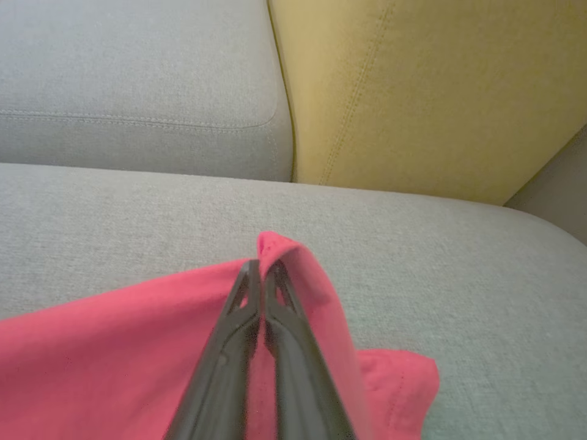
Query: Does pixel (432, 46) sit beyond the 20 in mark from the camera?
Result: nope
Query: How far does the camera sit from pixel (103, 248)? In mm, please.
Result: I'd estimate 183 mm.
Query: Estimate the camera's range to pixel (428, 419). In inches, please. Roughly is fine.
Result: 6 in or so.
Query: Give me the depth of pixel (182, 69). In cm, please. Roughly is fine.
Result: Roughly 41 cm from the viewpoint.
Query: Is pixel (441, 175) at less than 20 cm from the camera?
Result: nope
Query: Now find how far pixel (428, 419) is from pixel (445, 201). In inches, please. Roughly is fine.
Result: Around 9 in, point to point.
